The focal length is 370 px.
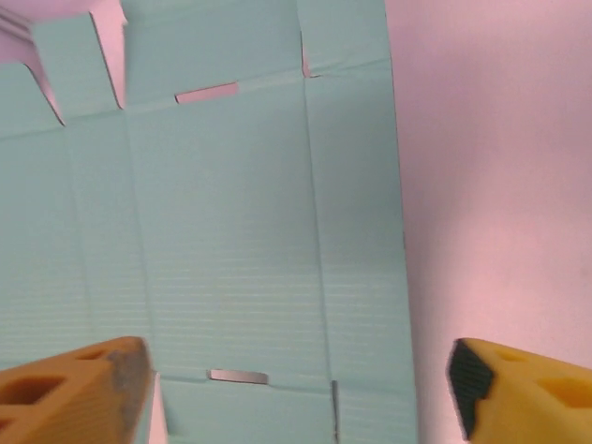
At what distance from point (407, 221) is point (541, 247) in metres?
0.063

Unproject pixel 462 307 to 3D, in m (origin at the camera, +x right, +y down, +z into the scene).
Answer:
(0.079, 0.041, 0.173)

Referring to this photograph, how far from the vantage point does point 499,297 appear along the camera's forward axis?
6.47 inches

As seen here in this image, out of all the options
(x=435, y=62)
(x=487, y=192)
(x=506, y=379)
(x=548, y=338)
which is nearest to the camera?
(x=506, y=379)

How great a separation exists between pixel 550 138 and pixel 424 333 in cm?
10.8

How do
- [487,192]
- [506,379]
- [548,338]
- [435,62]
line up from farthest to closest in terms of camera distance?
[435,62] > [487,192] > [548,338] > [506,379]

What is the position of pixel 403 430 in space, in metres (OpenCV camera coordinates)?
(0.052, 0.101, 0.175)

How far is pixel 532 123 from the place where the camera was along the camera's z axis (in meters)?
0.168

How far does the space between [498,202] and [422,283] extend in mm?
53

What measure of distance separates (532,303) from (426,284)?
0.152 feet

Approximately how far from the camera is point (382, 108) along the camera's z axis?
171 millimetres

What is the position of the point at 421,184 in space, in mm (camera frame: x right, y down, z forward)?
(67, -20, 196)

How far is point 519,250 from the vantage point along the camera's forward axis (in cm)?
16.3

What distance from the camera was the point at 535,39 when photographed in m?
0.173

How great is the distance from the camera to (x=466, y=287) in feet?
0.570

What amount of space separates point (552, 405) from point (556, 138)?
0.462 feet

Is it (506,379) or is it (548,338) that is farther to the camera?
(548,338)

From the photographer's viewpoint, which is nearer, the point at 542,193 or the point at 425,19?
the point at 542,193

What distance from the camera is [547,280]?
0.506 feet

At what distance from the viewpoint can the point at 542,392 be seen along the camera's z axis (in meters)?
0.065

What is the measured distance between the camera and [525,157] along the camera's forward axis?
0.548 ft

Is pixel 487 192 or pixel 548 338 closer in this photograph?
pixel 548 338
